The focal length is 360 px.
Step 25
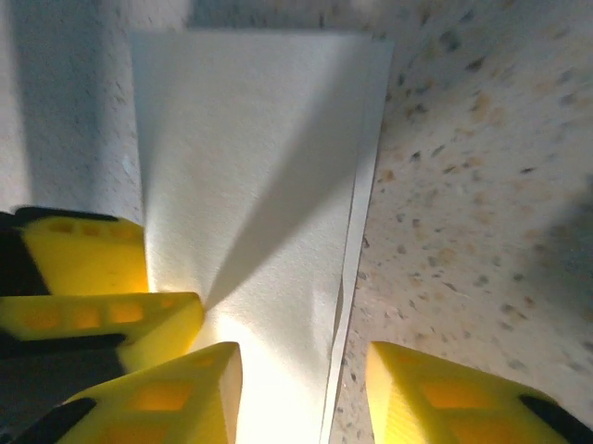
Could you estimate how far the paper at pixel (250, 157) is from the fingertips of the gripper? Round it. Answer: 6 cm
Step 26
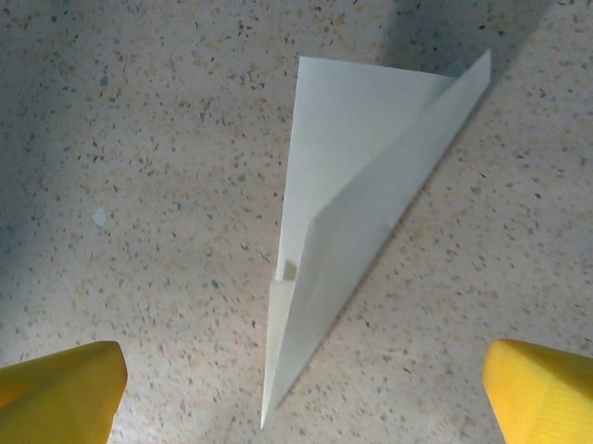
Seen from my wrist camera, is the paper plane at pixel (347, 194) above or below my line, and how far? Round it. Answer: Up by 2 cm
